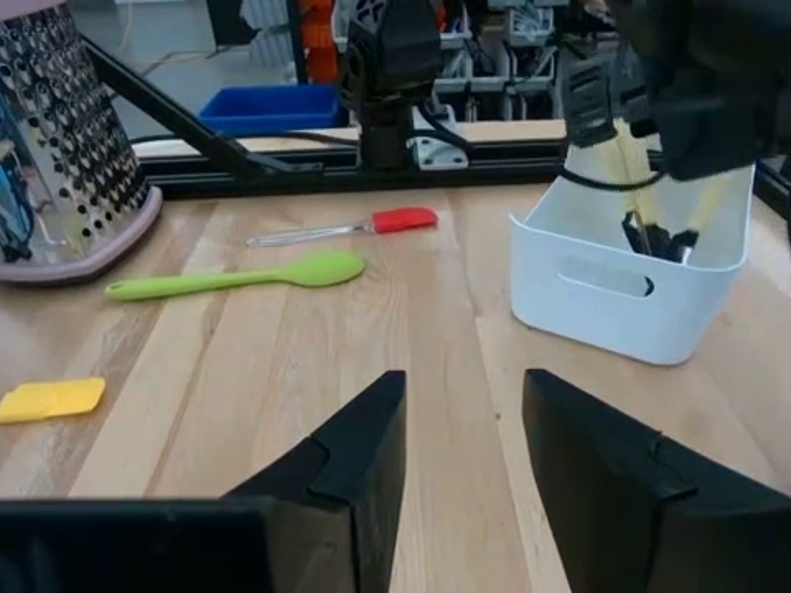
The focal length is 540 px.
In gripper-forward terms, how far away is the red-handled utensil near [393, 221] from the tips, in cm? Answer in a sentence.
The forward distance from the fingertips along the gripper's pointing direction to the red-handled utensil near [393, 221] is 38.6 centimeters.
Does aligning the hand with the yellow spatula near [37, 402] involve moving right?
no
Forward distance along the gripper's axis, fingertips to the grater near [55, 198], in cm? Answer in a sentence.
Looking down the gripper's axis, the fingertips are behind the grater near [55, 198] by 30.5 centimeters.
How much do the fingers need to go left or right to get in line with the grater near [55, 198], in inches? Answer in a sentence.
With respect to the gripper tips, the lateral displacement of the grater near [55, 198] is 11.0 inches to the left.
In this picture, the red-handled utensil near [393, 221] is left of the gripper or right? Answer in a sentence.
The lateral correction needed for the red-handled utensil near [393, 221] is to the left.
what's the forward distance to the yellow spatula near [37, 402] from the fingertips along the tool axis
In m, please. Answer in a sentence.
The fingertips would come level with the yellow spatula near [37, 402] after a forward move of 0.188 meters.
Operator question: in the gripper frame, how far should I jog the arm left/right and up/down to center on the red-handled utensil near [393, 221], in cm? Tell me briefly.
Go 2.8 centimeters to the left and 4.9 centimeters down.
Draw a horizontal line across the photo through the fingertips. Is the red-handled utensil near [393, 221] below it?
No.
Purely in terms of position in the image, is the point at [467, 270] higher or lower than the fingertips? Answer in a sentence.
The point at [467, 270] is higher in the image.
